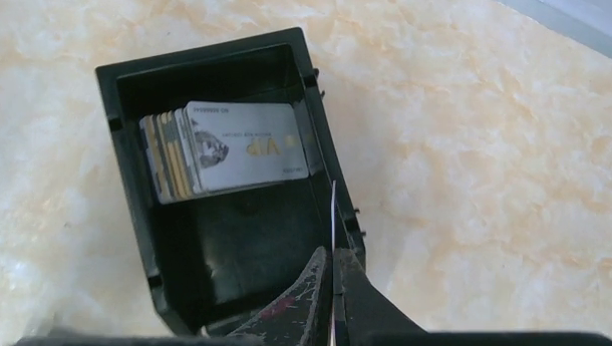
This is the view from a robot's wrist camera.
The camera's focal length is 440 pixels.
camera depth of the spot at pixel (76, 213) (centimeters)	31.8
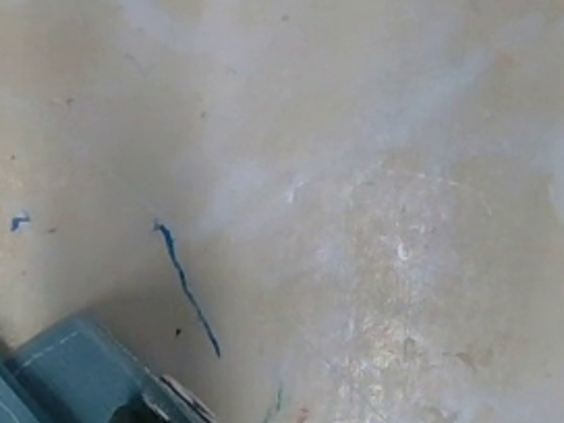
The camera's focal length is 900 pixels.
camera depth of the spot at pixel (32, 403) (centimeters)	14.1
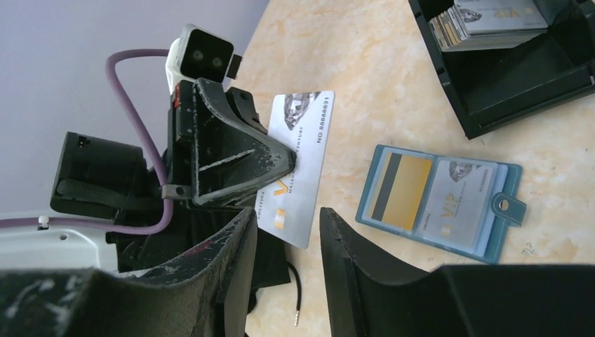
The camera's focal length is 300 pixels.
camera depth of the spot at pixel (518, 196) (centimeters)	29.3
